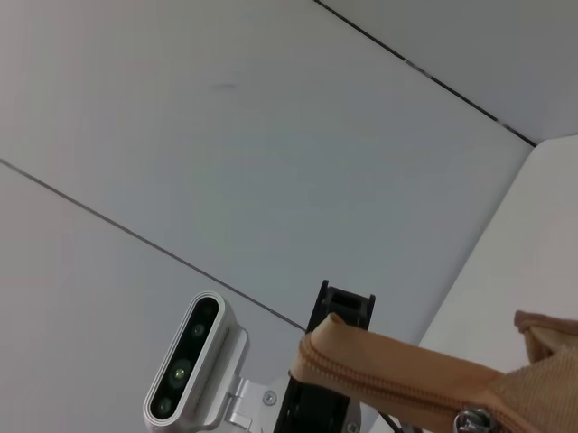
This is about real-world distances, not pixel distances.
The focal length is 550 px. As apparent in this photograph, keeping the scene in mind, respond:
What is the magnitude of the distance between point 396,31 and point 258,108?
20.7 cm

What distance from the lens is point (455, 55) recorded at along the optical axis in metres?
0.692

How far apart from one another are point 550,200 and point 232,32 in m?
0.460

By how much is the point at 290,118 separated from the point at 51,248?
0.359 meters

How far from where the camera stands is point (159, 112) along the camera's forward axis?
730 mm

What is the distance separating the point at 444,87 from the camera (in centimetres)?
77.8

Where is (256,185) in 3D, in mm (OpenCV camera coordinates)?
(-54, -45, 752)

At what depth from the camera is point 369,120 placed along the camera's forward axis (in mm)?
768

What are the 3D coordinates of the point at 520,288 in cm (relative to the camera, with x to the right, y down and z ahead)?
(25.6, 8.0, 62.5)

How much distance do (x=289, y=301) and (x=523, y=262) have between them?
0.307 meters

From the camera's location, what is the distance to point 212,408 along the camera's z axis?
0.969 feet

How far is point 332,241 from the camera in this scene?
76.9cm

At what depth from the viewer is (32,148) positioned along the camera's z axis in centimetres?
71.2

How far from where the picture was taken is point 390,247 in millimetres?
780

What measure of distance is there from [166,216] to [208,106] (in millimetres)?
158

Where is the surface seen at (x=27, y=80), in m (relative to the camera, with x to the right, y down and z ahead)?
(-0.343, -0.176, 0.708)

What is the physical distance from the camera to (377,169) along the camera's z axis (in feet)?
2.535

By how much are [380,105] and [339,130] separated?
6.9 centimetres
